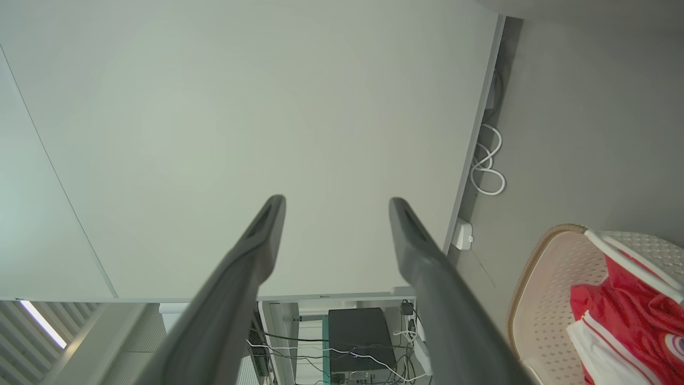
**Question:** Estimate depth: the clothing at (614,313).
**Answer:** 328 mm

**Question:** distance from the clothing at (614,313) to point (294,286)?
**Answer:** 830 mm

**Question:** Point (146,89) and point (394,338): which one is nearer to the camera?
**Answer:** point (146,89)

